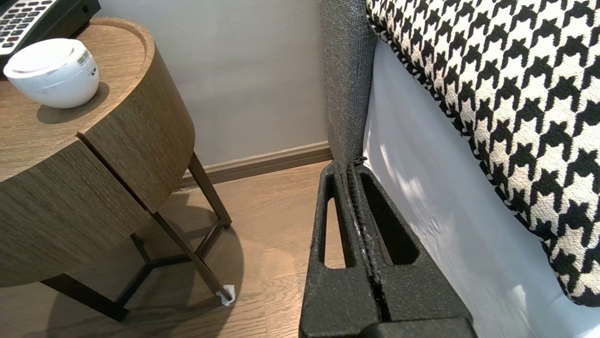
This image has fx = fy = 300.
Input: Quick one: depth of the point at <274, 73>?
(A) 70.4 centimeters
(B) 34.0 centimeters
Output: (A) 70.4 centimeters
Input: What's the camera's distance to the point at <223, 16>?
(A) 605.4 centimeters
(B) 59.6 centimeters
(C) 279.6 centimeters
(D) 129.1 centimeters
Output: (B) 59.6 centimeters
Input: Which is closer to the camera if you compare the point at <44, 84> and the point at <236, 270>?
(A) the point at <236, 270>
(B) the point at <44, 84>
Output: (B) the point at <44, 84>
